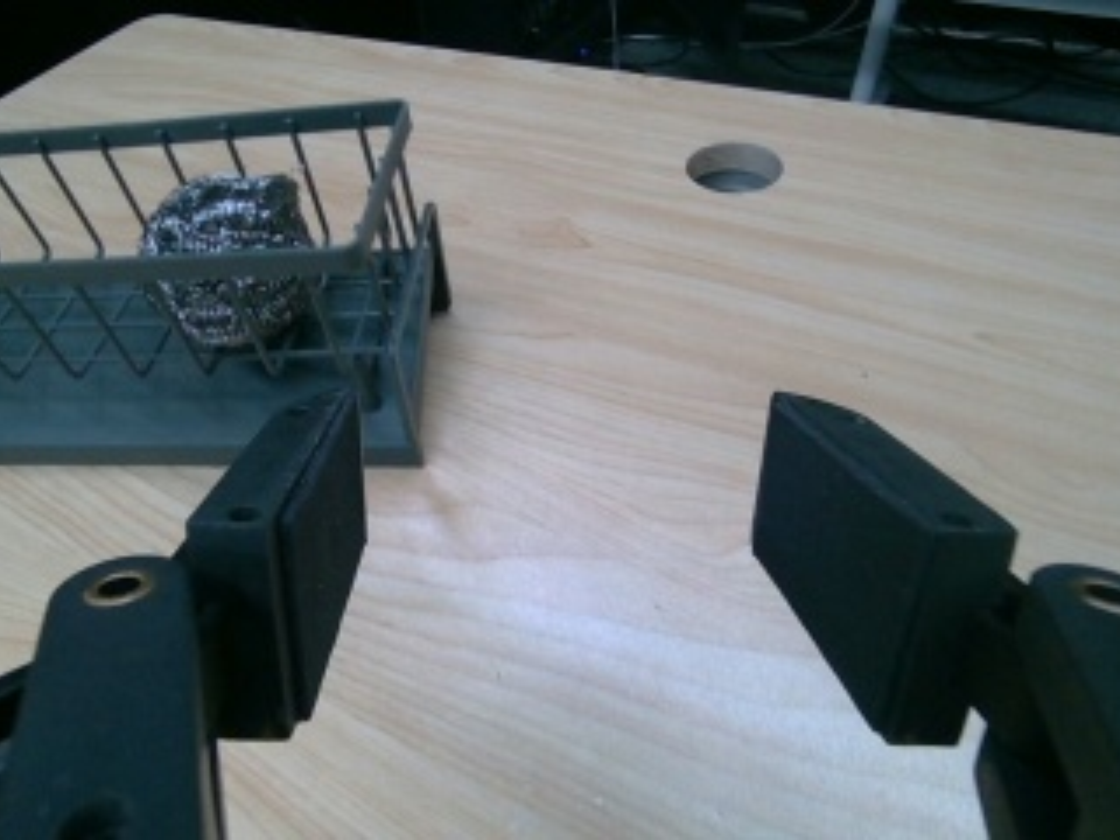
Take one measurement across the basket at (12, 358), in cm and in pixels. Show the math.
Physical size ≈ 13.3 cm
Opposite edges: (103, 127), (103, 460)
Size in pixels = 460 - 127 = 333 px
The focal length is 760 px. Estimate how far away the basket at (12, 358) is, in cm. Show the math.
Distance = focal length · physical size / size in pixels = 760 · 13.3 / 333 = 30.4 cm
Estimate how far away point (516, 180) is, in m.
0.420
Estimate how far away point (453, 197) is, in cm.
41.8
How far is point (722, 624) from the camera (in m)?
0.241
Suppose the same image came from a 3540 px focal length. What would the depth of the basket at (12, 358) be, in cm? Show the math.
Distance = focal length · physical size / size in pixels = 3540 · 13.3 / 333 = 141.4 cm
